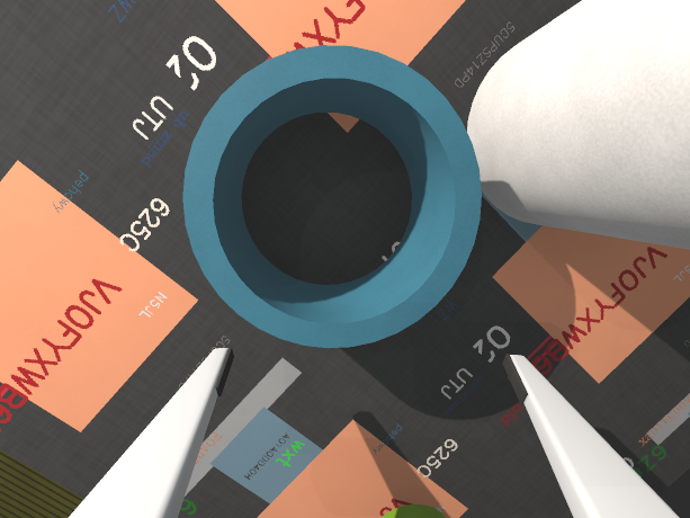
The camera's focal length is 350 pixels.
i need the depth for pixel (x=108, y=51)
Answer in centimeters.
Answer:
~13.6 cm
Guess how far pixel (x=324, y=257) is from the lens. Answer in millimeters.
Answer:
~162 mm
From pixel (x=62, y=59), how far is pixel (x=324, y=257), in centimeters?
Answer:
~12.9 cm
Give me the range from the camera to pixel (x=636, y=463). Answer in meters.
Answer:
~0.206 m
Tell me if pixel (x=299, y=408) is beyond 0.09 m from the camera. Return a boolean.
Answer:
true
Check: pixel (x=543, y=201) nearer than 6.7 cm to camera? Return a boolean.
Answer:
false
